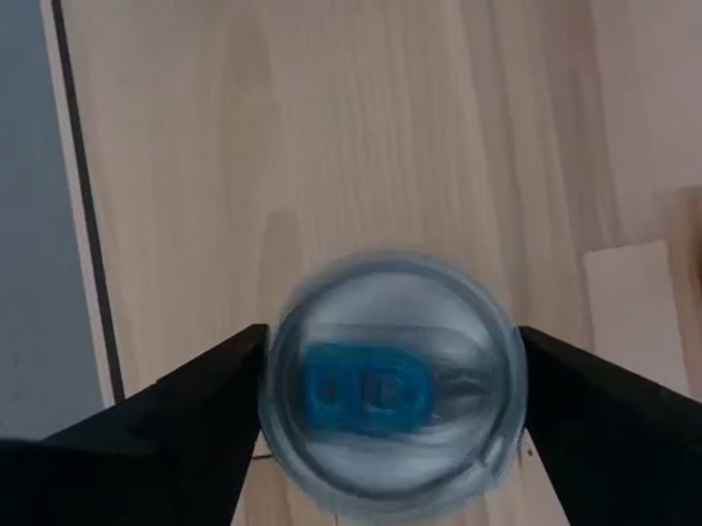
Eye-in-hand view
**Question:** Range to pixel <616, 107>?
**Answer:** Somewhere near 25.0cm.

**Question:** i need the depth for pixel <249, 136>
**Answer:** Its depth is about 22.7cm.

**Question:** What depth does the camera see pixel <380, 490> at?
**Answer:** 9.0cm or so.

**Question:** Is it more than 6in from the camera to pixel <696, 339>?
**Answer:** yep

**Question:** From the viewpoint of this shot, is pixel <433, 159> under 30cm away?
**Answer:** yep

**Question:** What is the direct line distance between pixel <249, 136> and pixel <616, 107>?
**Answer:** The distance is about 19.2cm.

